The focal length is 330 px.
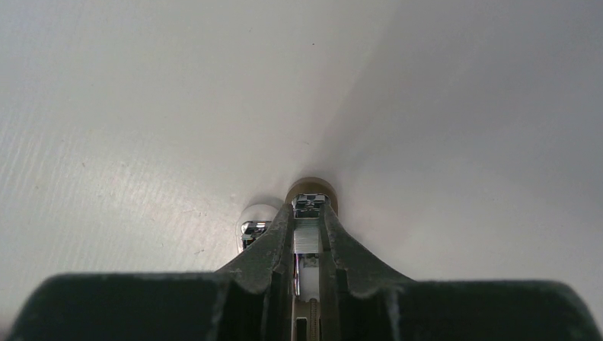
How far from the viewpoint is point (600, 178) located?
0.526ft

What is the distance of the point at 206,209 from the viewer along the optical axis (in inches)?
7.17

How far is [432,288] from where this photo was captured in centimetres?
3.3

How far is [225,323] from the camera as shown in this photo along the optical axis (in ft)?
0.10

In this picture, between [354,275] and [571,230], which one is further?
[571,230]

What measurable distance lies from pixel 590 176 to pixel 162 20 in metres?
0.23

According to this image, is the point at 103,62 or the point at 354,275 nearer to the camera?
the point at 354,275

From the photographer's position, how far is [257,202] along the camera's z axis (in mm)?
178

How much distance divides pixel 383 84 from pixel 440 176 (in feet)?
0.18

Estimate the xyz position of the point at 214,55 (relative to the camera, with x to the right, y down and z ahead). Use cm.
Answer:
(-4.2, -5.6, 15.9)

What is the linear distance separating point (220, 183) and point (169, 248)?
5.2cm

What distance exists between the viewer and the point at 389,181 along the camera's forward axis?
6.67 inches

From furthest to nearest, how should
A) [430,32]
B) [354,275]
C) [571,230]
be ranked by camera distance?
[571,230]
[430,32]
[354,275]

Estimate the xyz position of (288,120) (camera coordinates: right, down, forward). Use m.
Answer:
(-0.006, -0.025, 0.165)

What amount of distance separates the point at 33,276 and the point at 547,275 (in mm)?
305

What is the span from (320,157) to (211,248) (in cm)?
8.3

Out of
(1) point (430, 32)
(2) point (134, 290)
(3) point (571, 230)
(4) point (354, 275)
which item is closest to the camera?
(2) point (134, 290)

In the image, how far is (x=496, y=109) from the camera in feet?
0.51

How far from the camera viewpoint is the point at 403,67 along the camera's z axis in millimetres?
153

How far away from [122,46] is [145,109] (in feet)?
0.10

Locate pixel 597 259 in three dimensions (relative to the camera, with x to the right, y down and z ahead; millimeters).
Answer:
(162, 49, 172)

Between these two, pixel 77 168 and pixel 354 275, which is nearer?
pixel 354 275

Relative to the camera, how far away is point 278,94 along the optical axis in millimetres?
162
